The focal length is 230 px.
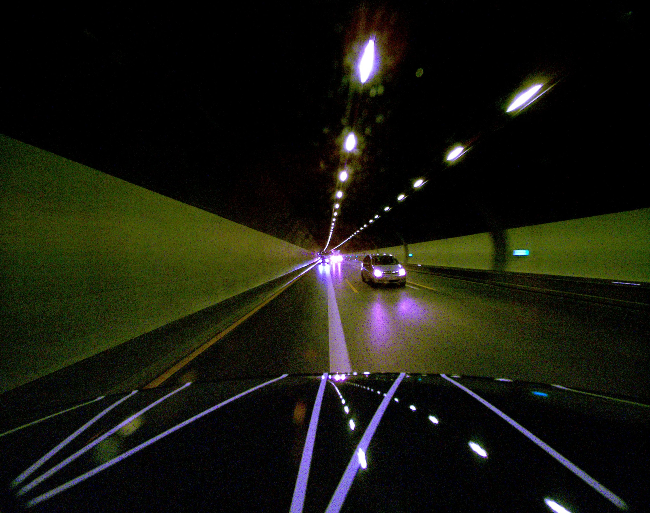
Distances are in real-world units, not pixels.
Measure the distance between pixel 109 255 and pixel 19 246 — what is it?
1.23 metres

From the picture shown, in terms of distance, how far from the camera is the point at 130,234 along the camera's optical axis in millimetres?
4595

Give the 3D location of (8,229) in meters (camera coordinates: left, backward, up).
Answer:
(3.96, -2.85, 0.37)

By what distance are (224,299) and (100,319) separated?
14.1ft

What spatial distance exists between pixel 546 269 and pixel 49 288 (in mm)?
19523

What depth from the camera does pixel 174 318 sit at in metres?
5.49

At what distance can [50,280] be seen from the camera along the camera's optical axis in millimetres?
3259

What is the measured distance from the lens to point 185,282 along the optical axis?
6.28 m

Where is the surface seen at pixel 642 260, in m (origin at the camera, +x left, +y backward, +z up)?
(-12.88, -9.30, -0.06)

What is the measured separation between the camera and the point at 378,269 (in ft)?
40.6

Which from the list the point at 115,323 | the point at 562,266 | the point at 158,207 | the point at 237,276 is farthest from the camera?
the point at 562,266

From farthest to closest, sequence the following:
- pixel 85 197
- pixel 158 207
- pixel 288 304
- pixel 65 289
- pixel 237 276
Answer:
1. pixel 237 276
2. pixel 288 304
3. pixel 158 207
4. pixel 85 197
5. pixel 65 289

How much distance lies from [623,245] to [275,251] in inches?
724

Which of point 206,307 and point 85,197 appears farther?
point 206,307

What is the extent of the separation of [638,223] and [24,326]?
17952mm

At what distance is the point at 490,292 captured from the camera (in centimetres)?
885

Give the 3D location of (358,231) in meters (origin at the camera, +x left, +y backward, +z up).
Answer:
(-8.04, -56.18, 6.88)

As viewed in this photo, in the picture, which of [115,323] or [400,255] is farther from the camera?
[400,255]

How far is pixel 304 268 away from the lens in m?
30.8

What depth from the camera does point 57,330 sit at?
10.6 feet

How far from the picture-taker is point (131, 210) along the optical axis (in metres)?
4.56

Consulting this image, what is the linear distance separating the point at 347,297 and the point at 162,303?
6026 mm
